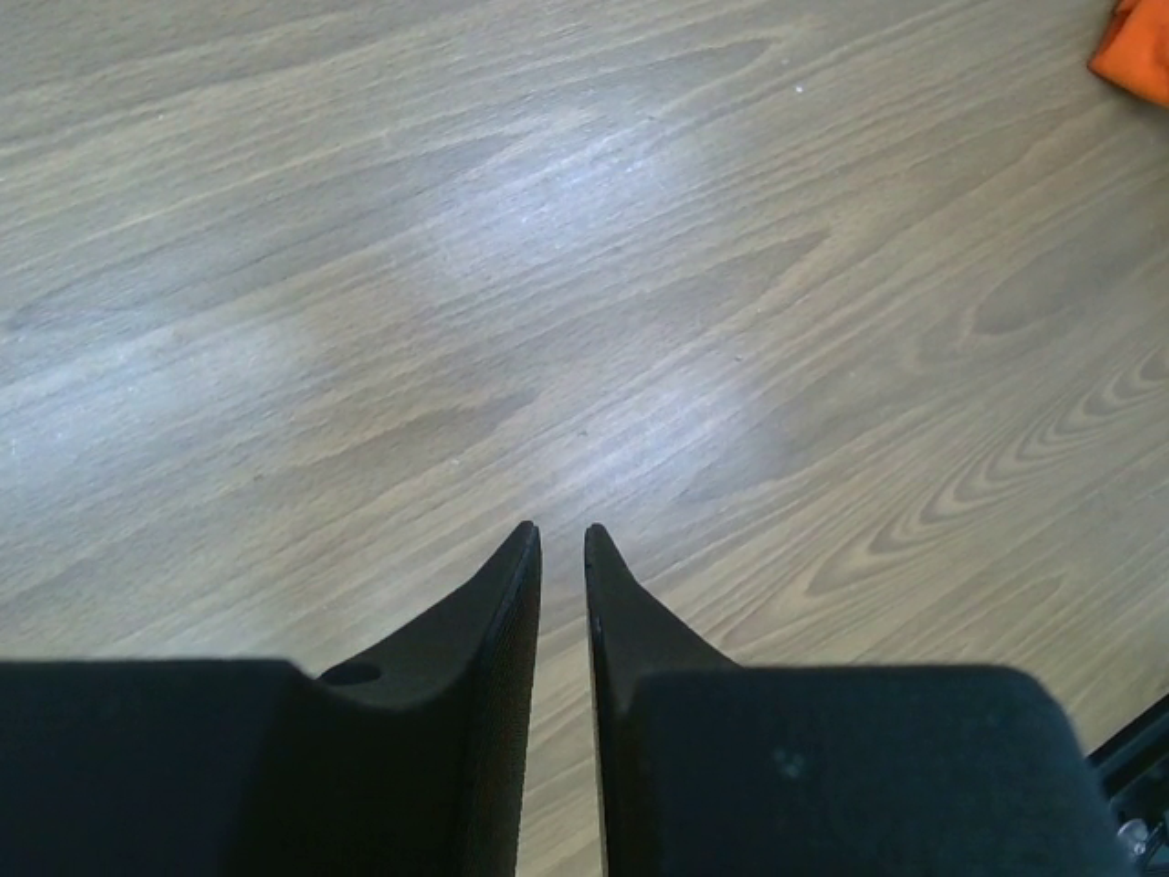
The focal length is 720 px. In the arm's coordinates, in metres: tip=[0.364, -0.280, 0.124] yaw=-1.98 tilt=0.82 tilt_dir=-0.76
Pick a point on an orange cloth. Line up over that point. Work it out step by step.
Orange cloth: pixel (1129, 59)
Going straight down, the gripper lands at: (466, 468)
Gap right in the image ≈ 0.286 m
Gap up in the image ≈ 0.164 m
Image right, in the arm's axes = (cos(yaw), sin(yaw)) = (cos(-1.98), sin(-1.98)) = (-0.398, -0.917)
Image up, in the arm's axes = (-sin(yaw), cos(yaw)) = (0.917, -0.398)
Move = gap right × image right + gap up × image up = 0.286 × (-0.398, -0.917) + 0.164 × (0.917, -0.398) = (0.037, -0.328) m
New position = tip + move = (0.364, -0.280) + (0.037, -0.328) = (0.401, -0.608) m
Length of the move = √(0.037² + (-0.328)²) = 0.330 m
Lined up before moving (within 0.02 m)? 0.330 ≥ 0.02, so no
